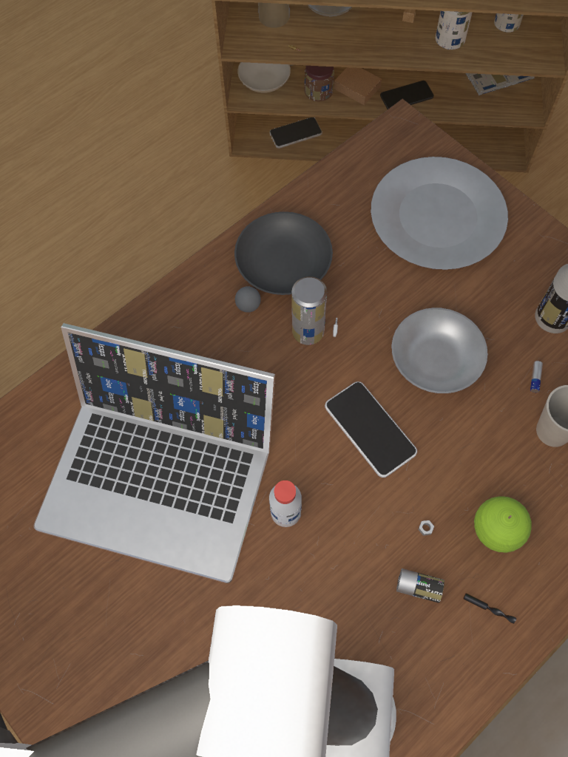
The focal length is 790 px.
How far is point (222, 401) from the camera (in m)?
1.129
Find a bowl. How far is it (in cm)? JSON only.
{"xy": [439, 350], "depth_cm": 127.9}
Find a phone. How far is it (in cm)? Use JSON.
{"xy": [370, 429], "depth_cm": 122.1}
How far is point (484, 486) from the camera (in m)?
1.189
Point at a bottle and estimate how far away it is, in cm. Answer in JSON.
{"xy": [285, 503], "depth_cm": 107.8}
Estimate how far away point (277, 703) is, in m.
0.582
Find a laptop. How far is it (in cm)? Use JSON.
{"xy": [160, 454], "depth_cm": 120.5}
